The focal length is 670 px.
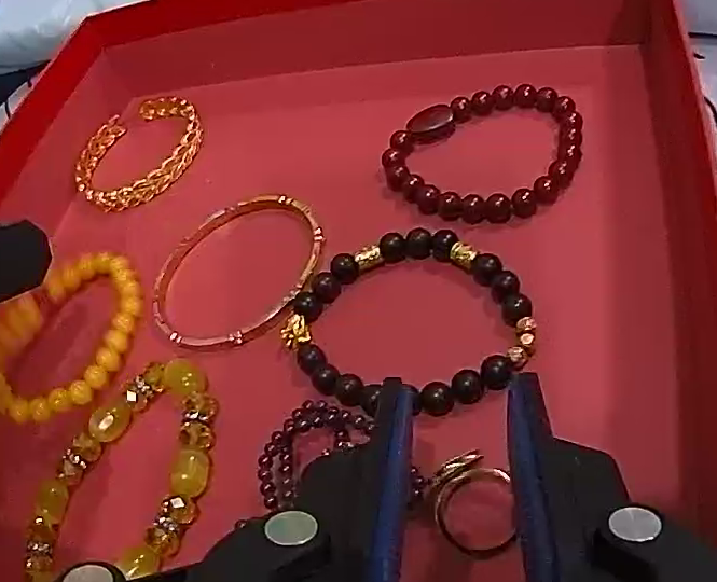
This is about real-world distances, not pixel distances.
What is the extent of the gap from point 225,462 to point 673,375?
0.389 ft

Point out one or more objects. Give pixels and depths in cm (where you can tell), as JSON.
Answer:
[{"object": "small purple bead string", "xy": [304, 428]}, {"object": "red tray", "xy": [714, 212], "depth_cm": 11.9}, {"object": "yellow bead bracelet", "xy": [67, 401]}, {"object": "gold ring", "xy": [463, 474]}, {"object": "rose-gold bangle", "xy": [250, 207]}, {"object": "dark red bead bracelet", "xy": [520, 96]}]

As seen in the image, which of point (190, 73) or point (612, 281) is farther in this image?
point (190, 73)

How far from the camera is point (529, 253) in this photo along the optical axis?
184 millimetres

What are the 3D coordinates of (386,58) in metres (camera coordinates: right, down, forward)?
(0.009, -0.090, 0.248)

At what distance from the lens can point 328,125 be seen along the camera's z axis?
0.788ft

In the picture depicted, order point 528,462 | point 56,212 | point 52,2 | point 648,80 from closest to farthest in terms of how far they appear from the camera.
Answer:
point 528,462
point 648,80
point 56,212
point 52,2

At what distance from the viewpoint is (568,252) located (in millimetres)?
180

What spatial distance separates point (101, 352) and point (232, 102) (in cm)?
11.8

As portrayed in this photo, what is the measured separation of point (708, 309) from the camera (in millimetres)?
126

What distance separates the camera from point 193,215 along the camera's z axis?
23.6 cm

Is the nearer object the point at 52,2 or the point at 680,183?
the point at 680,183

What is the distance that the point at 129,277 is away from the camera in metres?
0.23

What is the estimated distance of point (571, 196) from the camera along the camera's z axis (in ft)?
0.62

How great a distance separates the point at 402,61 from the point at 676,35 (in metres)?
0.12

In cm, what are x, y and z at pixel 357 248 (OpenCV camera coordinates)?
(0.0, -1.3, 20.4)

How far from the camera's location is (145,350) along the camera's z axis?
0.21 meters

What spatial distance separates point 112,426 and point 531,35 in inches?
7.65
